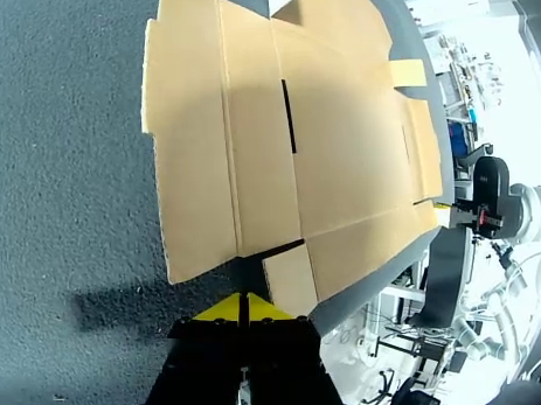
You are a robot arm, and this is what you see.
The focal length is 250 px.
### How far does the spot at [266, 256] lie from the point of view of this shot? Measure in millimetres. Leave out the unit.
116

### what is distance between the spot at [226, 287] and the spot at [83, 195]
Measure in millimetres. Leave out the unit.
71

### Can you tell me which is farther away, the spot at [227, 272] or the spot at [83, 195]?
spot at [227, 272]

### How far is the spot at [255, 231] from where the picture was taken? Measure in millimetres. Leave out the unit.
110

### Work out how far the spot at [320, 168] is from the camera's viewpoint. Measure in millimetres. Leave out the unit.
142

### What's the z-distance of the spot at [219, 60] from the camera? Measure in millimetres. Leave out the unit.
99

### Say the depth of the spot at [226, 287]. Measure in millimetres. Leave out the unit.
104

